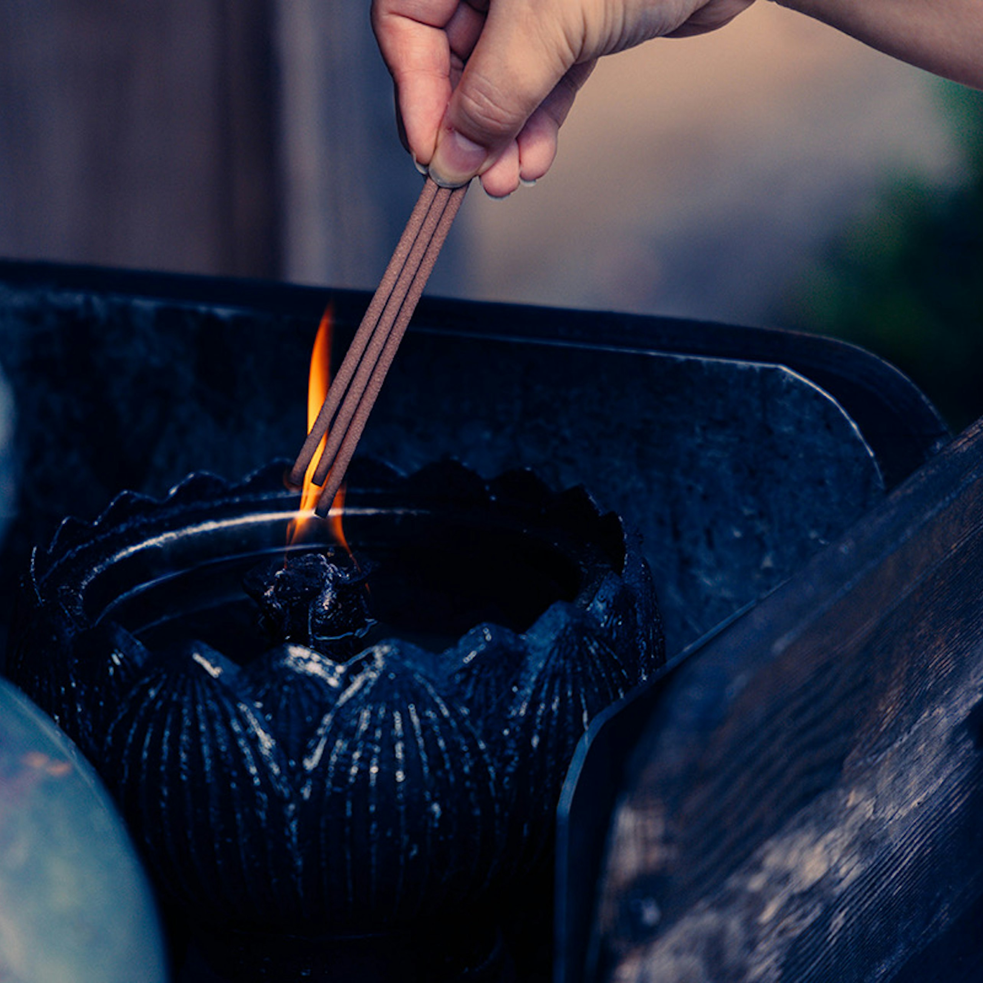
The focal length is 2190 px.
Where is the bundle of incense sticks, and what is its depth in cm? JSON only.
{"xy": [377, 344], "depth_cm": 69.8}
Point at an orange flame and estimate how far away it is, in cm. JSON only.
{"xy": [309, 423], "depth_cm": 80.0}
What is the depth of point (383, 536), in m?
0.75
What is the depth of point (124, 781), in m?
0.62
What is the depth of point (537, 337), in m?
0.79
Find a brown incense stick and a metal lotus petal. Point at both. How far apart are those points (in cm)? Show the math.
Brown incense stick: pixel (384, 360), depth ≈ 70.2 cm
Metal lotus petal: pixel (395, 802), depth ≈ 60.2 cm
Gap across the image ≈ 12.8 cm
Depth gap = 70.2 - 60.2 = 10.0 cm
Straight-line distance = √(gap across the image² + depth gap²) = √(12.8² + 10.0²) = 16.2 cm
